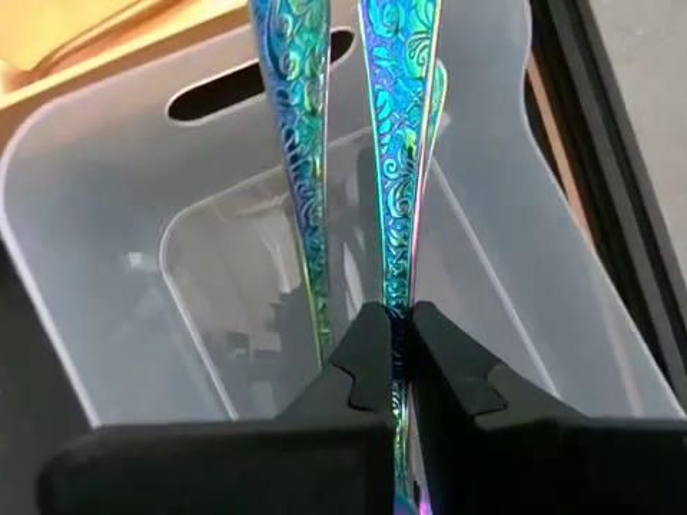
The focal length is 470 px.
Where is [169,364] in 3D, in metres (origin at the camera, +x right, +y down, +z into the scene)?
(-0.062, 0.038, 0.166)

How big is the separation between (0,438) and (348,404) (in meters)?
0.175

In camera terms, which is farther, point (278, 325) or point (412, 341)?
point (278, 325)

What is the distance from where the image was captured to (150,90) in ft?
0.386

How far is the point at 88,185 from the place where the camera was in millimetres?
126

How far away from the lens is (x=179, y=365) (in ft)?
0.562

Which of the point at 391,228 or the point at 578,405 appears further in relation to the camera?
the point at 578,405

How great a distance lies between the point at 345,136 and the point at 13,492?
18.3 centimetres

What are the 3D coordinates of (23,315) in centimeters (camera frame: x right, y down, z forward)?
(-12.3, 2.2, 17.9)

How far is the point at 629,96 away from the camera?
211mm

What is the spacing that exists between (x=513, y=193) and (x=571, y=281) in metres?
0.037

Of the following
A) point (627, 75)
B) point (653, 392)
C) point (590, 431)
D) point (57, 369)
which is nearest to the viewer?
point (590, 431)

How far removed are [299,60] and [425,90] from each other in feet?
0.084

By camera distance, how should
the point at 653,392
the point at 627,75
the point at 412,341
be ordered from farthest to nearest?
the point at 627,75 > the point at 653,392 > the point at 412,341

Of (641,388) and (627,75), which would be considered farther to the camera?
(627,75)

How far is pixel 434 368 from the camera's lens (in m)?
0.075

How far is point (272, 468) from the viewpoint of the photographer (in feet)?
0.115

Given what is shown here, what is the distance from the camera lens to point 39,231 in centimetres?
10.7

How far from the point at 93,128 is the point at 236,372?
0.104 metres

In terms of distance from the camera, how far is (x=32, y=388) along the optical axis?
176 mm

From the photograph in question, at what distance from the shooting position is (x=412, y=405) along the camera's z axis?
92 millimetres

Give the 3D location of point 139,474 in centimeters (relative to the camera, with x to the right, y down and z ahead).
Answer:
(-1.6, 1.7, 3.5)

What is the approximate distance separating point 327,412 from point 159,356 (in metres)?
0.117
